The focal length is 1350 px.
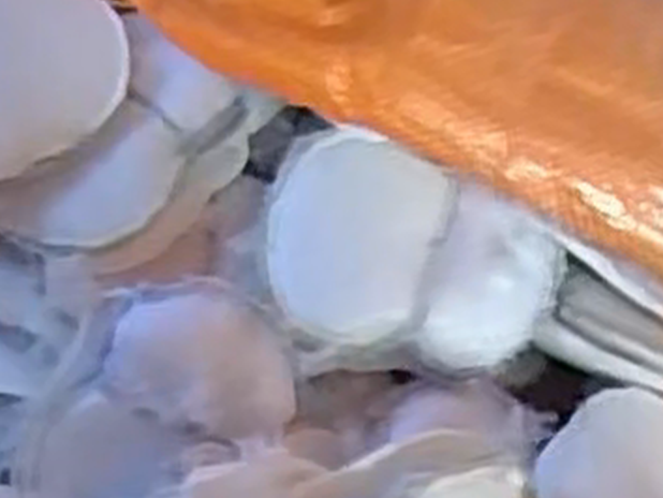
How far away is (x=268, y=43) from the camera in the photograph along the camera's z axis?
40.6cm

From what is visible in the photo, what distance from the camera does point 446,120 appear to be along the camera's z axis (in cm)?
39.7

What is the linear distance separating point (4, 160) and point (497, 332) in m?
0.310

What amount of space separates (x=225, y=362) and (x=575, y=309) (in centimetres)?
22.0

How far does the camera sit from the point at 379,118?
40.4cm

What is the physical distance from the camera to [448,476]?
29.10 inches

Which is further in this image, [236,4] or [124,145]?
[124,145]

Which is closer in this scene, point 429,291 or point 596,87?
point 596,87

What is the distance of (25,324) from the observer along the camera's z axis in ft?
2.609

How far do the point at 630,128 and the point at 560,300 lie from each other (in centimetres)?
43.2

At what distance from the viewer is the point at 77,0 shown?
792 millimetres

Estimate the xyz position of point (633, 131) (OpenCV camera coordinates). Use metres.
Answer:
(0.090, -0.035, 0.406)

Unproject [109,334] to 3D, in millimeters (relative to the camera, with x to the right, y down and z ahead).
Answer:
(-126, 49, 768)

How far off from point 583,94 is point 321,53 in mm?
80

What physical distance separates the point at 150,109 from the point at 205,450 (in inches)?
8.10

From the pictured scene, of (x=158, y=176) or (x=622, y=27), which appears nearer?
(x=622, y=27)

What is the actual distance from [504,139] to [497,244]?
0.402 metres

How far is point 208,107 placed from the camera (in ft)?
2.678

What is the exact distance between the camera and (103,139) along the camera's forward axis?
796mm

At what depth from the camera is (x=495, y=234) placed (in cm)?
79.8

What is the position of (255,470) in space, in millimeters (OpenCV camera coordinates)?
(-41, 119, 727)
